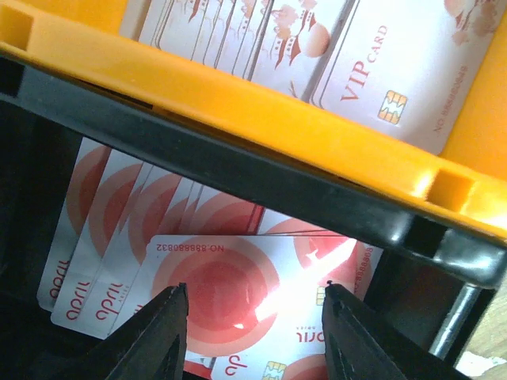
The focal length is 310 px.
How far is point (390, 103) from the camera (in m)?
0.12
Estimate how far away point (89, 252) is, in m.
0.14
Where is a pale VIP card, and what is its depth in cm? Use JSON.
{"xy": [92, 154], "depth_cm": 13.1}
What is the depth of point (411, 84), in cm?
11.9
